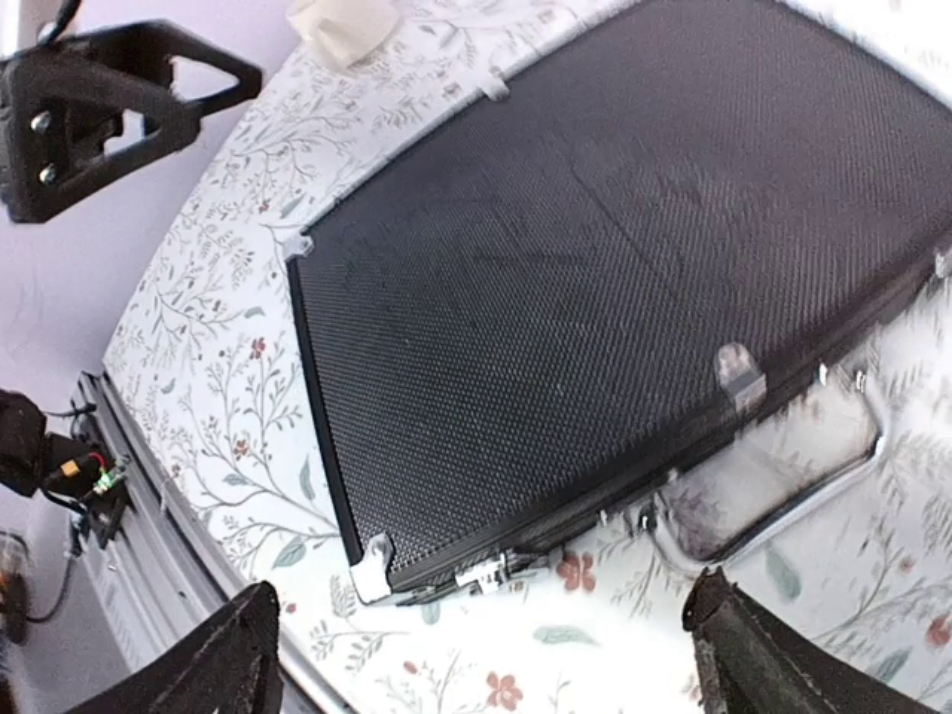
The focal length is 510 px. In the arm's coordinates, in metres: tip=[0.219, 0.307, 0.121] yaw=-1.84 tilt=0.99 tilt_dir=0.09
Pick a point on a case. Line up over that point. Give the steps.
Case: at (592, 278)
Going straight down, the gripper lands at: (617, 591)
Offset right in the picture ≈ 0.018 m (as if seen from straight overhead; perspective puts the point's pixel left of the landing spot)
Offset up in the picture ≈ 0.103 m
Picture right, in the arm's axes = (cos(yaw), sin(yaw)) = (cos(-1.84), sin(-1.84)) = (-0.266, -0.964)
Picture up, in the arm's axes = (-sin(yaw), cos(yaw)) = (0.964, -0.266)
Move = offset right × picture right + offset up × picture up = 0.018 × (-0.266, -0.964) + 0.103 × (0.964, -0.266) = (0.095, -0.045) m
Target = tip + move = (0.219, 0.307) + (0.095, -0.045) = (0.314, 0.262) m
Distance to move = √(0.095² + (-0.045)²) = 0.105 m
Lined up before moving (within 0.02 m)? 0.105 ≥ 0.02, so no
